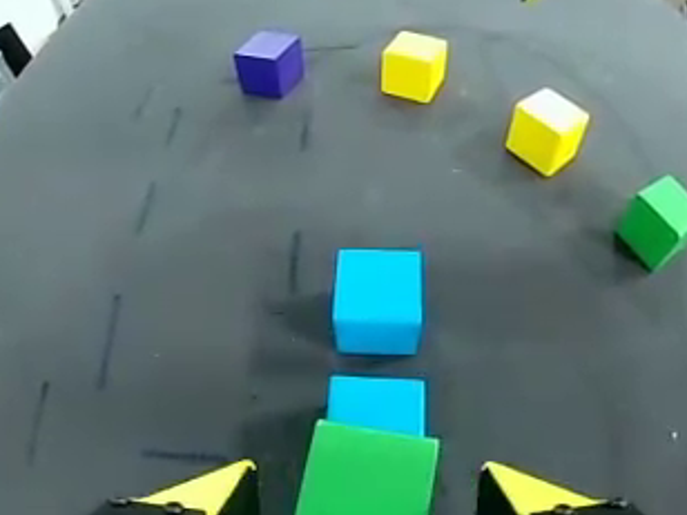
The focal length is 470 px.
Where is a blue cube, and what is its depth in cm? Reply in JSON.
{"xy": [378, 306], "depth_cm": 16.0}
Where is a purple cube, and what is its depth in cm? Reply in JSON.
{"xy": [268, 61], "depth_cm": 24.3}
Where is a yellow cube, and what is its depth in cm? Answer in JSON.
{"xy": [413, 61], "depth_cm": 24.0}
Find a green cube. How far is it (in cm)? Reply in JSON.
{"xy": [369, 484], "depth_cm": 10.3}
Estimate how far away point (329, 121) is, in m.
0.255
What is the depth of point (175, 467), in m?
0.160
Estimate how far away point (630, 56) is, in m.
0.306
